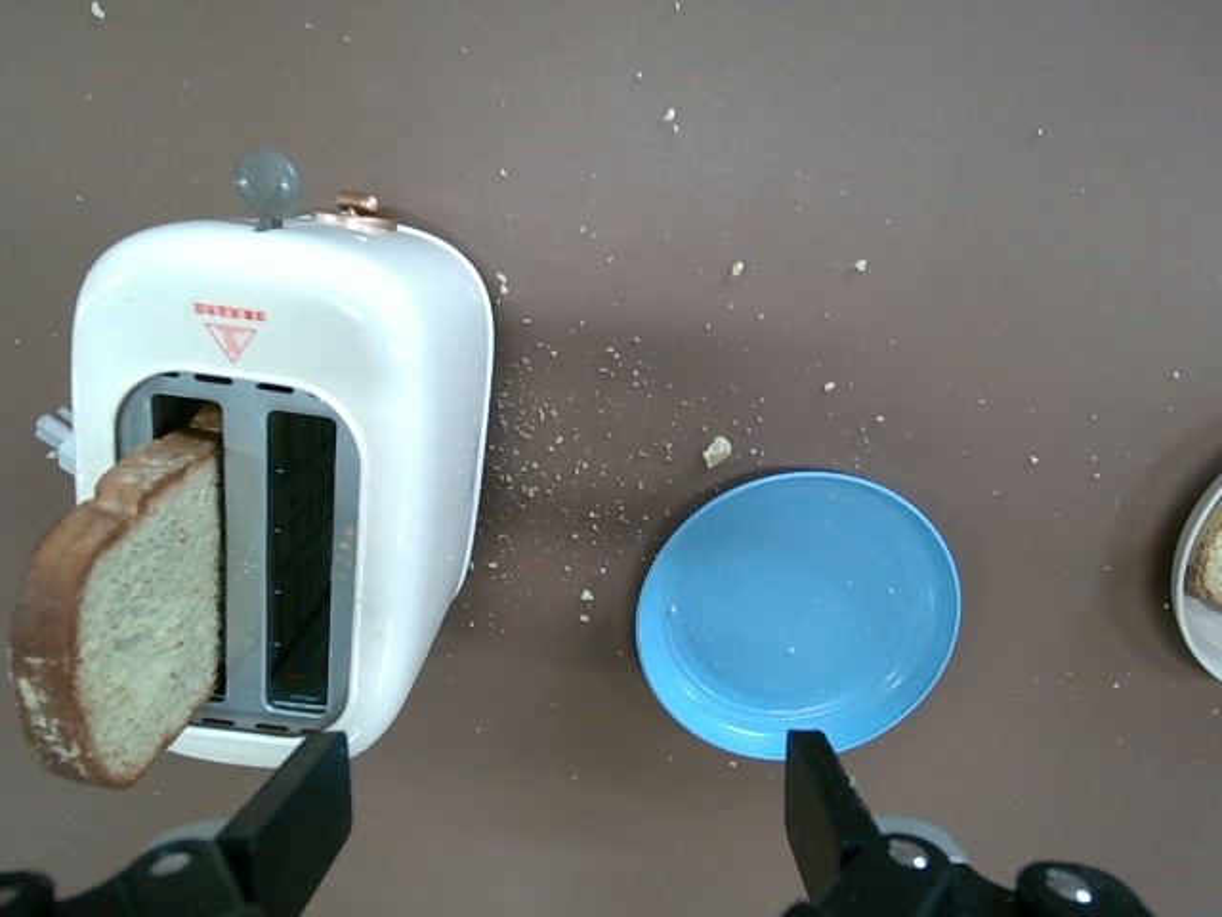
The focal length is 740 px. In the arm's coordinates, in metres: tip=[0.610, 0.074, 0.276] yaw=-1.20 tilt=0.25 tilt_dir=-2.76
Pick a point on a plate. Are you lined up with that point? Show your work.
Plate: pixel (799, 602)
Spot straight below the gripper: (596, 414)
Gap right in the picture ~ 0.123 m
Gap up in the picture ~ -0.123 m
Picture right, in the arm's axes = (cos(yaw), sin(yaw)) = (cos(-1.20), sin(-1.20)) = (0.362, -0.932)
Picture up, in the arm's axes = (-sin(yaw), cos(yaw)) = (0.932, 0.362)
Move = gap right * picture right + gap up * picture up = 0.123 * (0.362, -0.932) + (-0.123) * (0.932, 0.362) = (-0.070, -0.159) m
Goal = tip + move = (0.610, 0.074) + (-0.070, -0.159) = (0.540, -0.085) m
Length of the move = sqrt((-0.070)**2 + (-0.159)**2) = 0.174 m
Lined up (within 0.02 m)? 0.174 >= 0.02, so no
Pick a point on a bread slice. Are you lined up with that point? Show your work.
Bread slice: pixel (117, 625)
Spot straight below the gripper: (596, 414)
Gap right in the picture ~ -0.146 m
Gap up in the picture ~ -0.006 m
Picture right, in the arm's axes = (cos(yaw), sin(yaw)) = (cos(-1.20), sin(-1.20)) = (0.362, -0.932)
Picture up, in the arm's axes = (-sin(yaw), cos(yaw)) = (0.932, 0.362)
Move = gap right * picture right + gap up * picture up = -0.146 * (0.362, -0.932) + (-0.006) * (0.932, 0.362) = (-0.058, 0.134) m
Goal = tip + move = (0.610, 0.074) + (-0.058, 0.134) = (0.552, 0.208) m
Length of the move = sqrt((-0.058)**2 + 0.134**2) = 0.146 m
Lined up (within 0.02 m)? 0.146 >= 0.02, so no
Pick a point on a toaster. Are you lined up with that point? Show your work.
Toaster: pixel (333, 333)
Spot straight below the gripper: (596, 414)
Gap right in the picture ~ -0.086 m
Gap up in the picture ~ 0.075 m
Picture right, in the arm's axes = (cos(yaw), sin(yaw)) = (cos(-1.20), sin(-1.20)) = (0.362, -0.932)
Picture up, in the arm's axes = (-sin(yaw), cos(yaw)) = (0.932, 0.362)
Move = gap right * picture right + gap up * picture up = -0.086 * (0.362, -0.932) + 0.075 * (0.932, 0.362) = (0.039, 0.107) m
Goal = tip + move = (0.610, 0.074) + (0.039, 0.107) = (0.649, 0.181) m
Length of the move = sqrt(0.039**2 + 0.107**2) = 0.114 m
Lined up (within 0.02 m)? 0.114 >= 0.02, so no
